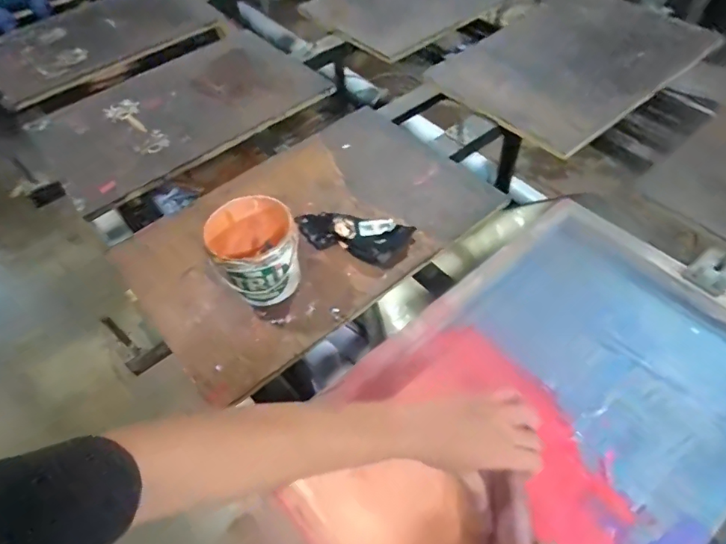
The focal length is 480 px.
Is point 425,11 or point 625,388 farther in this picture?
point 425,11

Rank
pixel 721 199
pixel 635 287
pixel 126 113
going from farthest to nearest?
1. pixel 126 113
2. pixel 721 199
3. pixel 635 287

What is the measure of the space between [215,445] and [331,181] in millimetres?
603

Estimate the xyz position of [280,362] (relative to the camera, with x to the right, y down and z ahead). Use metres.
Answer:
(-0.120, 0.131, 0.693)

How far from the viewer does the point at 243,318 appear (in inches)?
29.14

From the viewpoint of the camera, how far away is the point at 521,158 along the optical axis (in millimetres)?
2191

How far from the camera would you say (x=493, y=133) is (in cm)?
103.5

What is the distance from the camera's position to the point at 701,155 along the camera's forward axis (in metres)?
0.879

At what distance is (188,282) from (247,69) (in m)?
0.667

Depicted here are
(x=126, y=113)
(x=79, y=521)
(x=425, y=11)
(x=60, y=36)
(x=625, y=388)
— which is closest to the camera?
(x=79, y=521)

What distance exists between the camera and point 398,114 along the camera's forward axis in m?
1.217

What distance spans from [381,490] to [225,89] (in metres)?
1.004

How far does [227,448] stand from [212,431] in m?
0.019

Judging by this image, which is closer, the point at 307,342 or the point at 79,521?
the point at 79,521

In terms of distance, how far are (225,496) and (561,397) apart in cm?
44.3

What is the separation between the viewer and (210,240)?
2.353 feet

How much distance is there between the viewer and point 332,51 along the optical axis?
129.3cm

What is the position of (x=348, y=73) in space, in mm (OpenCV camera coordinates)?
(-76, -1004, 2419)

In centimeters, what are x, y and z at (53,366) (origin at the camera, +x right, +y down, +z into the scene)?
(-114.1, 34.9, 176.1)

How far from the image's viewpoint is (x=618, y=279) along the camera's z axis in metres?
0.700

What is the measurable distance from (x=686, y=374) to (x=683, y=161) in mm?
437

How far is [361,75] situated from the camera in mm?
2385

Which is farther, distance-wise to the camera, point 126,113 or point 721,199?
point 126,113
